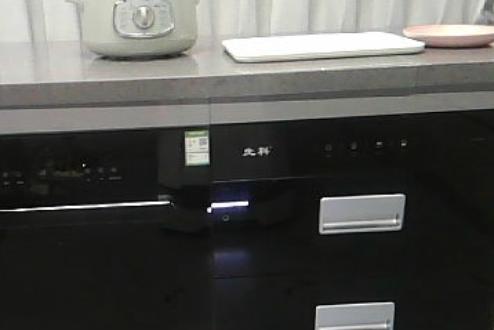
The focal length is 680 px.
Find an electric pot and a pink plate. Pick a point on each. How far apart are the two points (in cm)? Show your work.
Electric pot: at (131, 20), depth ≈ 132.6 cm
Pink plate: at (446, 36), depth ≈ 134.0 cm
Offset in the image plane ≈ 61.2 cm
Depth offset = 134.0 - 132.6 = 1.4 cm
Distance = √(offset in the image plane² + depth offset²) = √(61.2² + 1.4²) = 61.2 cm
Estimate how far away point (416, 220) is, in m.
1.33
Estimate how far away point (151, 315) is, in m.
1.38
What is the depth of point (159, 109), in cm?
121.8
